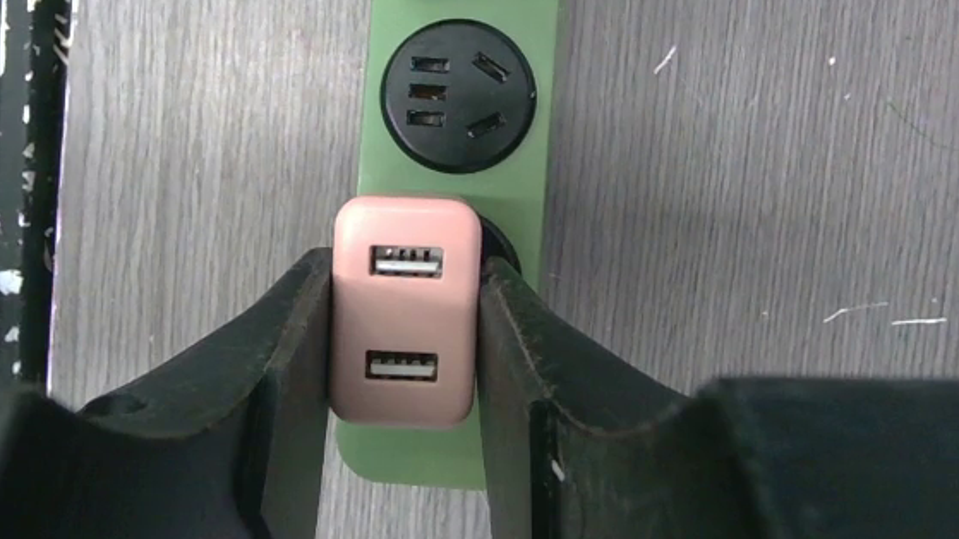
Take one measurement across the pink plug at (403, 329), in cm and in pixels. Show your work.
Real size: about 3.9 cm
Opposite edges: (398, 425), (410, 197)
Size in pixels = sqrt((410 - 398)^2 + (425 - 197)^2) = 228 px
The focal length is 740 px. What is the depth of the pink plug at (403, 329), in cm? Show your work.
Distance = focal length * real size / size in pixels = 740 * 3.9 / 228 = 12.7 cm
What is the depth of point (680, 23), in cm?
21.9
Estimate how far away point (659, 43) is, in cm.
21.9
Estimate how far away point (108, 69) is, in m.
0.22
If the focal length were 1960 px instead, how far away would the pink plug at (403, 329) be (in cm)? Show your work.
Distance = focal length * real size / size in pixels = 1960 * 3.9 / 228 = 33.5 cm
